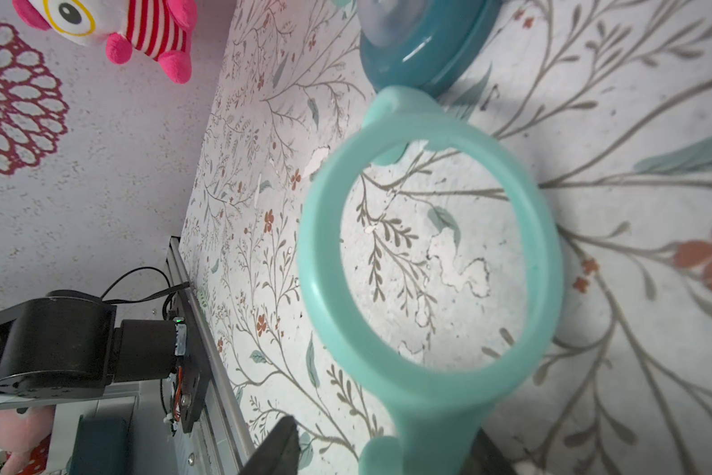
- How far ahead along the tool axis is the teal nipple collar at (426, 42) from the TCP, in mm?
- Around 75 millimeters forward.
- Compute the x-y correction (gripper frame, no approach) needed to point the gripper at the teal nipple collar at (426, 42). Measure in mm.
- Move 18 millimeters to the right and 107 millimeters up.
